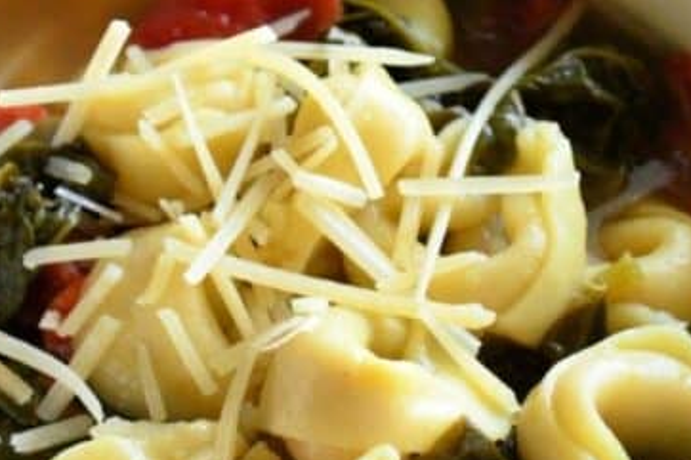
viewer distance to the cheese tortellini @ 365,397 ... 41 cm
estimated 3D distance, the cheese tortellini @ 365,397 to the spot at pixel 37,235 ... 5 cm
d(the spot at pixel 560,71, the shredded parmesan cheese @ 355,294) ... 7 cm
